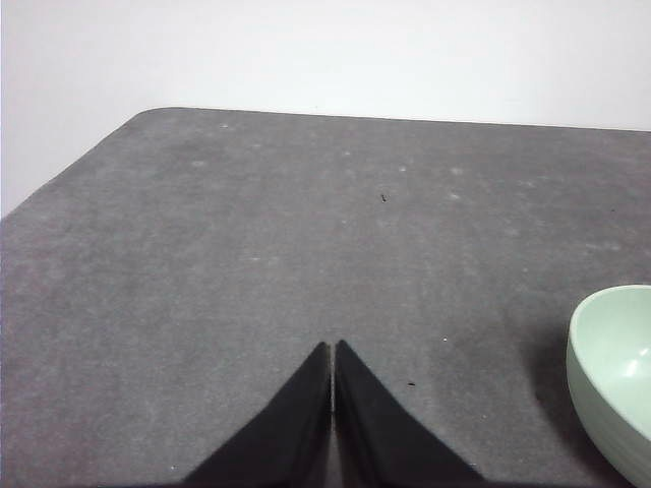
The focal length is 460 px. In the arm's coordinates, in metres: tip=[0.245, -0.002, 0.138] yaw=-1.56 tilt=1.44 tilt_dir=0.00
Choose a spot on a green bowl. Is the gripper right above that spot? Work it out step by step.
Green bowl: at (613, 372)
Spot straight below the gripper: below the picture
Error right in the picture ≈ 0.170 m
Error up in the picture ≈ 0.113 m
Picture right, in the arm's axes = (cos(yaw), sin(yaw)) = (cos(-1.56), sin(-1.56)) = (0.011, -1.000)
Picture up, in the arm's axes = (-sin(yaw), cos(yaw)) = (1.000, 0.011)
Move = error right × picture right + error up × picture up = 0.170 × (0.011, -1.000) + 0.113 × (1.000, 0.011) = (0.115, -0.169) m
Target = tip + move = (0.245, -0.002) + (0.115, -0.169) = (0.360, -0.171) m
Length of the move = √(0.115² + (-0.169)²) = 0.204 m
Lined up (within 0.02 m)? 0.204 ≥ 0.02, so no
